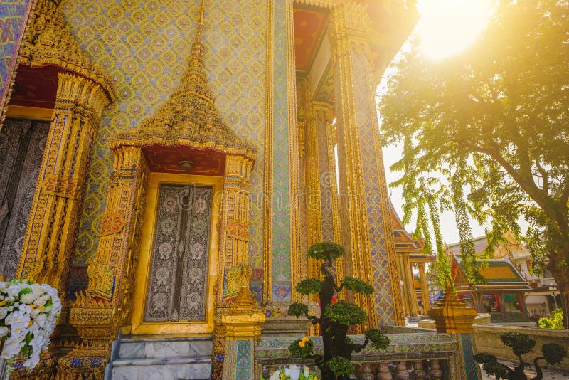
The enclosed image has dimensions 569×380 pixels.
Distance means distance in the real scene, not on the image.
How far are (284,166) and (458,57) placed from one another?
6070 mm

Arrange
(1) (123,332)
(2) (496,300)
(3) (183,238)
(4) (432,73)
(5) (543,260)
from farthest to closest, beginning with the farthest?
(2) (496,300)
(4) (432,73)
(5) (543,260)
(3) (183,238)
(1) (123,332)

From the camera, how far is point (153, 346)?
4574 mm

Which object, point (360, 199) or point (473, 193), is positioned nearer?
point (360, 199)

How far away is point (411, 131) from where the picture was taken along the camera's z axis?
973 cm

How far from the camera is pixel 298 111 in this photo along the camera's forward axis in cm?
1084

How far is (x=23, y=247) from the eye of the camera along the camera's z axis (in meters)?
4.34

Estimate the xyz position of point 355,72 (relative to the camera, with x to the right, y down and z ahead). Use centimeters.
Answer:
(150, -248, 665)

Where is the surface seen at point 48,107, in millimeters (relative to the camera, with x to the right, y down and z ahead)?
(-4373, -1519, 5801)

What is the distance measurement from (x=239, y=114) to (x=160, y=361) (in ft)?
14.5

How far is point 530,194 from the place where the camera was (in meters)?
6.95

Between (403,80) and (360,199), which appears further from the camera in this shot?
(403,80)

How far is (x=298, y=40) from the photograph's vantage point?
30.2ft

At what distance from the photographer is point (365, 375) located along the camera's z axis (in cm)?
290

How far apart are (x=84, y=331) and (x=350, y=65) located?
257 inches

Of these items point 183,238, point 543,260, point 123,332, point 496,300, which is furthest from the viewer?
point 496,300

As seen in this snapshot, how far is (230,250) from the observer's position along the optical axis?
479 cm

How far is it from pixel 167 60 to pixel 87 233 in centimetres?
367

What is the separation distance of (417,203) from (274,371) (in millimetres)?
7593

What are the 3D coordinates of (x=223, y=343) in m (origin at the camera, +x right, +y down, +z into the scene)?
(-0.84, 2.13, 4.36)

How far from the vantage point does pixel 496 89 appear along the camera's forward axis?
798 cm

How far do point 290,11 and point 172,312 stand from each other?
6.85 m

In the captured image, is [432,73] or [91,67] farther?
[432,73]
